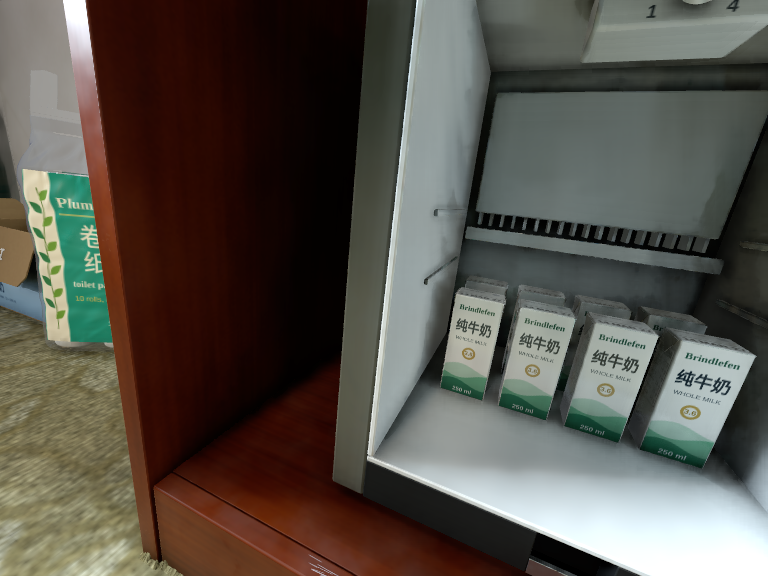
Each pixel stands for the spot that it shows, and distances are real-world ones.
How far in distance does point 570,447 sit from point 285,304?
0.37m

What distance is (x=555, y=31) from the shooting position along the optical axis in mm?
341

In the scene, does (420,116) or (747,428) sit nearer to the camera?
(420,116)

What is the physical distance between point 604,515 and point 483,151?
1.485ft

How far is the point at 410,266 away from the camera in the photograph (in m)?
0.28

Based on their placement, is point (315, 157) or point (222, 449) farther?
point (315, 157)

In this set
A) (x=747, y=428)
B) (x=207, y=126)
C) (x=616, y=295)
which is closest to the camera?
(x=207, y=126)

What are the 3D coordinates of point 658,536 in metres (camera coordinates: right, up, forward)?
(0.207, -0.187, 0.242)

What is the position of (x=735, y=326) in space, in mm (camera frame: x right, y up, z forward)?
(386, -42, 352)

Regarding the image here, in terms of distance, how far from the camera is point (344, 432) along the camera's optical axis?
0.29 meters

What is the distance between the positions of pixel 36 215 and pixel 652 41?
934mm

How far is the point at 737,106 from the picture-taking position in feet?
1.16

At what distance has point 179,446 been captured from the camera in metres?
0.32

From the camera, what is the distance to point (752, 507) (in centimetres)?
27.6

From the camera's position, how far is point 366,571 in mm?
252

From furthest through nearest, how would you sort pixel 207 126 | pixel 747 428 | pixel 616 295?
1. pixel 616 295
2. pixel 747 428
3. pixel 207 126

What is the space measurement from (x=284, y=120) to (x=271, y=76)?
43mm

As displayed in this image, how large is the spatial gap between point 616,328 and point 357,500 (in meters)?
0.30

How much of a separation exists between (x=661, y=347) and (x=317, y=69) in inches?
19.80

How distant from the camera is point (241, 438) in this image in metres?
0.37

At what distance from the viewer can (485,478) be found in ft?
0.91

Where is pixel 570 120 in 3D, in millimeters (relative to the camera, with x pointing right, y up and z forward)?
(240, 216, 413)

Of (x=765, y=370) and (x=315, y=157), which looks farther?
(x=315, y=157)
